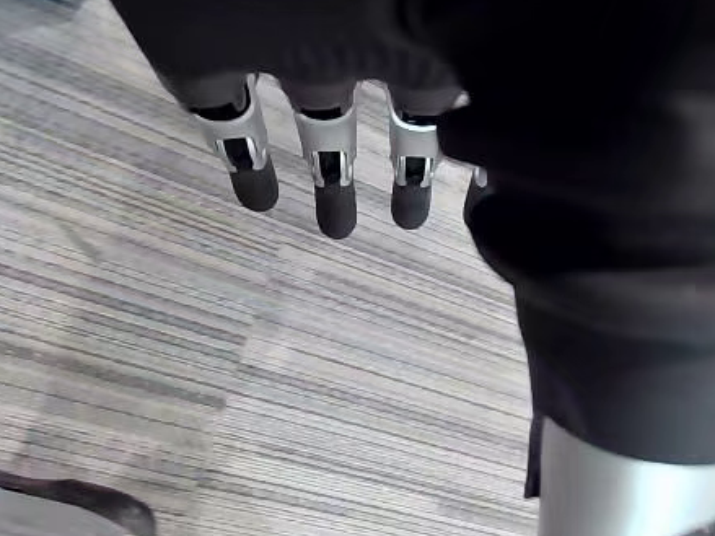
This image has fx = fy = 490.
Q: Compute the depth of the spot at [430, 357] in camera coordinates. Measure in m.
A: About 0.570 meters.
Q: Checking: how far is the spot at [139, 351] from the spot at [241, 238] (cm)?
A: ~14.9 centimeters
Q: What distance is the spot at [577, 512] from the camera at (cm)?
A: About 6.6 centimeters.
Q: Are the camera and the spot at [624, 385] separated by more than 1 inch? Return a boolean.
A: True
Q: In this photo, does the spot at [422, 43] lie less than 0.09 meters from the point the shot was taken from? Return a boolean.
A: True
